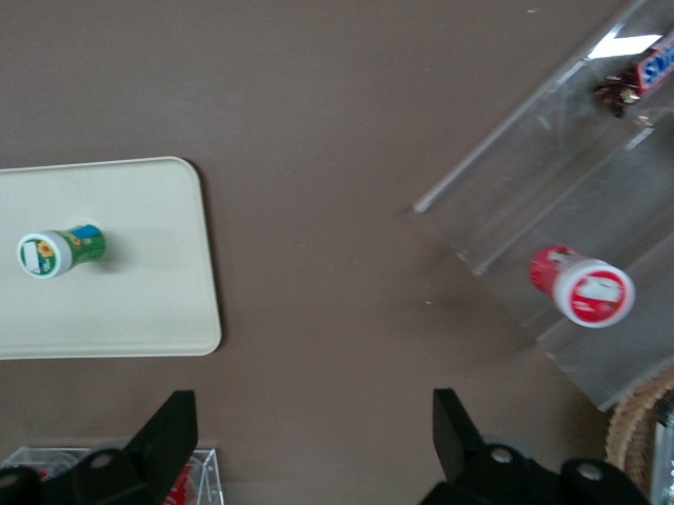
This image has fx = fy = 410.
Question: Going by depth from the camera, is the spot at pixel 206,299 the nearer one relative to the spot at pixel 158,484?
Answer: no

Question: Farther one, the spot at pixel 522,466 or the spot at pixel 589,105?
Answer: the spot at pixel 589,105

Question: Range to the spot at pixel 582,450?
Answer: about 54.3cm

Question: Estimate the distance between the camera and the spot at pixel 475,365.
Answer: about 53.1cm

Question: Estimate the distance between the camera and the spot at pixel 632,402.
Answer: about 47.9cm

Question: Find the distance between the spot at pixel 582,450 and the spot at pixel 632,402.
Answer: about 11.2cm

